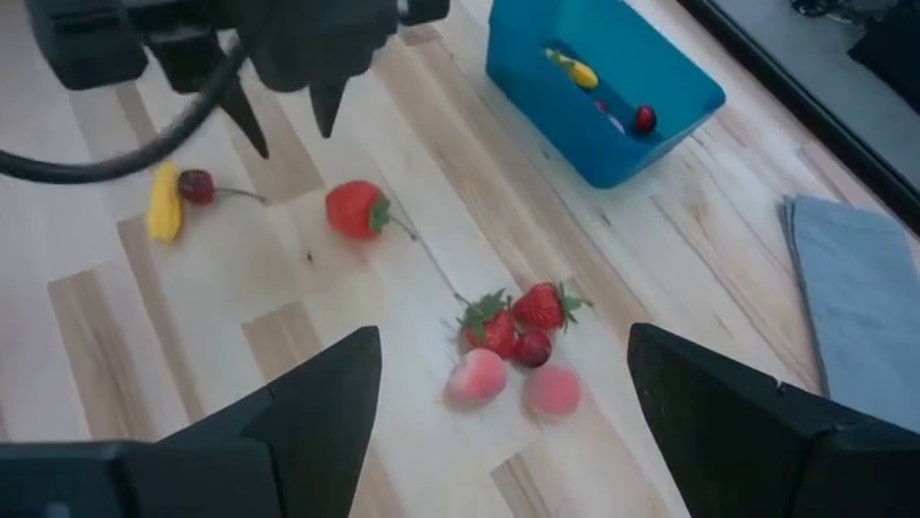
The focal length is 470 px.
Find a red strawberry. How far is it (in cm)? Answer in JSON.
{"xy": [541, 310], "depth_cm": 30.8}
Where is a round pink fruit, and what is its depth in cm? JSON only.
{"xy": [554, 387], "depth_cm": 28.9}
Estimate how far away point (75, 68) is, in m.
0.177
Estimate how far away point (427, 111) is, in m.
0.400
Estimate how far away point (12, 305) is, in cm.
26.7
